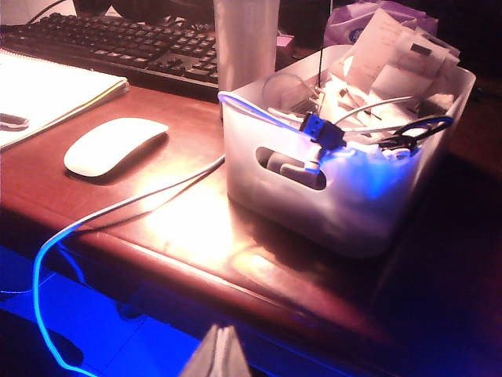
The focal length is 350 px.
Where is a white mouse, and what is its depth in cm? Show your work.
Location: (114, 145)
Endpoints: (71, 170), (151, 120)
Apparent size = √((151 - 71)² + (170 - 120)²) = 94 px
True size ≈ 10.5 cm
Depth = focal length · true size / apparent size = 350 · 10.5 / 94 = 39.1 cm
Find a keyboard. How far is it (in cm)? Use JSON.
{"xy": [118, 43], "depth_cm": 58.5}
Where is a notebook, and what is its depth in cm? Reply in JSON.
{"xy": [47, 91], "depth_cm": 48.0}
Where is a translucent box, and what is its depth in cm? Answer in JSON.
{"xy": [346, 196], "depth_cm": 23.4}
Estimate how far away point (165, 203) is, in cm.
30.8
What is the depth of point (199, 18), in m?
0.714
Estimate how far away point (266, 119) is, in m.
0.237
